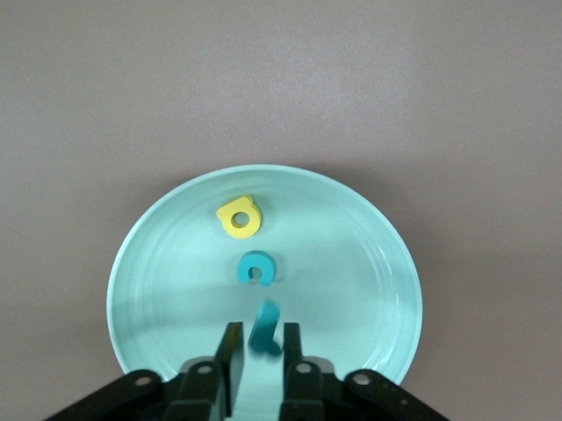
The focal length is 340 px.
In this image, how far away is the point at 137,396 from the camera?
0.334 feet

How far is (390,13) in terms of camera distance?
0.663ft

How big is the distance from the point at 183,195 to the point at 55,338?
154 millimetres

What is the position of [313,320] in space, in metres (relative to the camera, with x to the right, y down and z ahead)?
(0.021, 0.074, 0.235)

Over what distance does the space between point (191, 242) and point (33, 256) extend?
113mm

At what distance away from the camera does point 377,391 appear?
0.103 metres

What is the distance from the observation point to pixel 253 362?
0.791 ft

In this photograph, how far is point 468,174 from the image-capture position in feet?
0.727

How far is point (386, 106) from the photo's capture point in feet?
0.698

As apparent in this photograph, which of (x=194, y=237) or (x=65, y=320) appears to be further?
(x=65, y=320)

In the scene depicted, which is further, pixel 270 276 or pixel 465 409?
pixel 465 409

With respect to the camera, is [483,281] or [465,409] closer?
[483,281]

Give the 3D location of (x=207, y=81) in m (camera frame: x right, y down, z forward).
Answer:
(-0.047, -0.082, 0.209)

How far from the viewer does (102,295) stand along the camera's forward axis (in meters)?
0.238

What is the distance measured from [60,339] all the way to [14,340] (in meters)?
0.033

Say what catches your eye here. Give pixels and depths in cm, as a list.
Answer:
- green plate (369, 263): 22.2 cm

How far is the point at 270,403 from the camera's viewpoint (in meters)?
0.242

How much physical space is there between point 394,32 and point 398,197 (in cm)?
10.2
